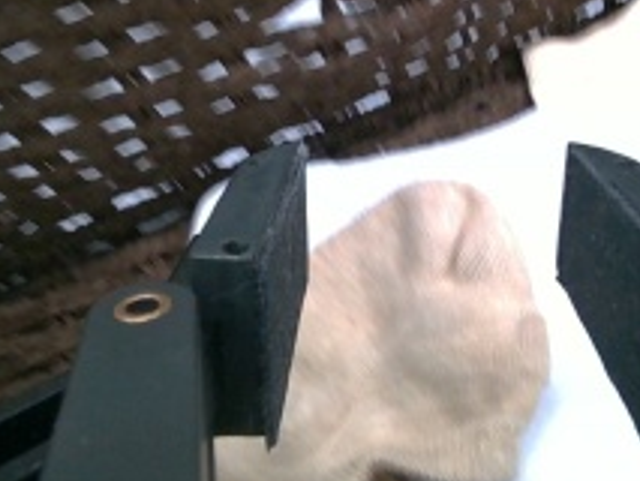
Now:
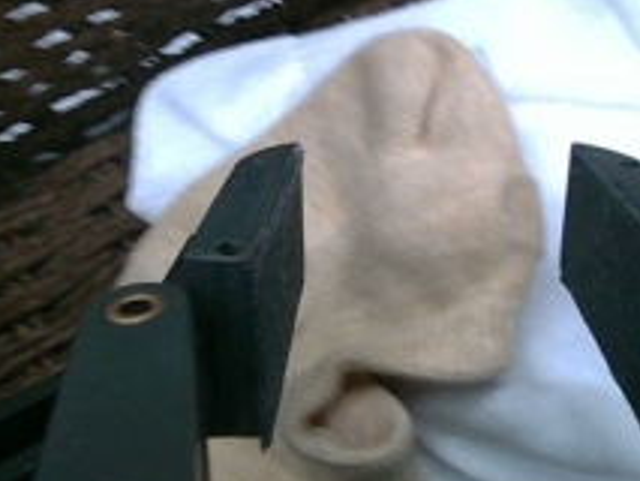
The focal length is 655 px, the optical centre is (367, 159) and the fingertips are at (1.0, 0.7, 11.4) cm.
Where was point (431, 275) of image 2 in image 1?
[453, 392]
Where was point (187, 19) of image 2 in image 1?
[244, 139]
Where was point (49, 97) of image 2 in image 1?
[111, 191]
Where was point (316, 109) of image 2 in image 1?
[358, 235]
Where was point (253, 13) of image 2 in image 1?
[299, 137]
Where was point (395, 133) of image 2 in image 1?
[427, 265]
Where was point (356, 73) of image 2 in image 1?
[395, 209]
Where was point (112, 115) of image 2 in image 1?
[164, 214]
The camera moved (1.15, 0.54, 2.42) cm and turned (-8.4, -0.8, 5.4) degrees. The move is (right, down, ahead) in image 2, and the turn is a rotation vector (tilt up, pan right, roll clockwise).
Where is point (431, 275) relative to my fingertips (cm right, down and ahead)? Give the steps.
Same point in image 1: (453, 392)
Lens distortion: small
With the camera's turn undone = (453, 392) rotated by (8.4, 0.8, -5.4) degrees = (475, 280)
Shift in x = 475 - 431 = 44 px
Pixels from centre = 475 - 367 = 108 px
Depth = (focal length · move right - pixels from centre · move ahead) / shift = (655 · 1.15 - 108 · 2.42) / 44 = (753.25 - 261.36) / 44 = 491.89 / 44 = 11.2 cm
Right of the camera = (x - centre x) · depth / focal length = (431 - 367) · 11.2 / 655 = 1.1 cm
Down from the camera = (y - centre y) · depth / focal length = (275 - 159) · 11.2 / 655 = 2.0 cm
From the fingertips = (right, down, depth) - fingertips = (1.1, 2.0, 11.2) - (1.0, 0.7, 11.4) = (0.1, 1.3, -0.2) cm
Would the fingertips close on that exact spot? maybe
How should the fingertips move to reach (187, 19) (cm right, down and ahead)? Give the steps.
Same point in image 1: (244, 139)
Lens distortion: small
With the camera's turn undone = (244, 139) rotated by (8.4, 0.8, -5.4) degrees = (246, 54)
Shift in x = 246 - 187 = 59 px
Pixels from centre = 246 - 367 = -121 px
Depth = (focal length · move right - pixels from centre · move ahead) / shift = (655 · 1.15 - (-121) · 2.42) / 59 = (753.25 - (-292.82)) / 59 = 1046.07 / 59 = 17.7 cm
Right of the camera = (x - centre x) · depth / focal length = (187 - 367) · 17.7 / 655 = -4.9 cm
Down from the camera = (y - centre y) · depth / focal length = (19 - 159) · 17.7 / 655 = -3.8 cm
From the fingertips = (right, down, depth) - fingertips = (-4.9, -3.8, 17.7) - (1.0, 0.7, 11.4) = (-5.9, -4.5, 6.3) cm
Would the fingertips close on that exact spot? no
